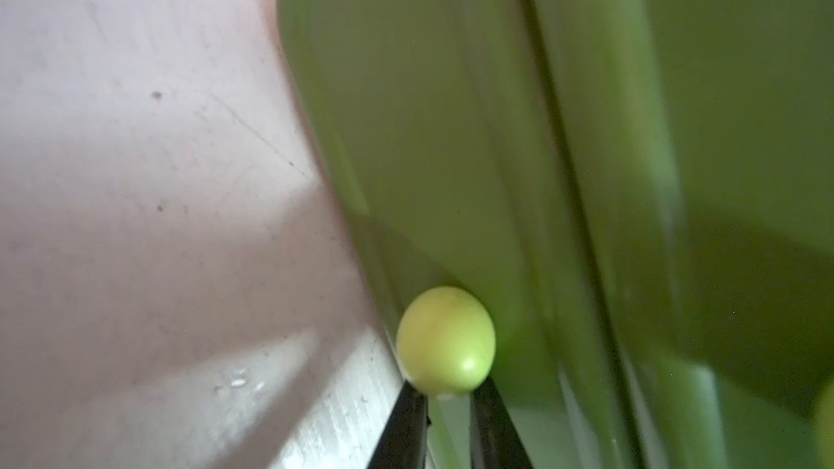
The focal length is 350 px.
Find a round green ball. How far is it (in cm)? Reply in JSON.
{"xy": [444, 337], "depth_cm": 7.9}
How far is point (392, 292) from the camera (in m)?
0.104
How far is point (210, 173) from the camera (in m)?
0.084
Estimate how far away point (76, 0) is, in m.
0.068
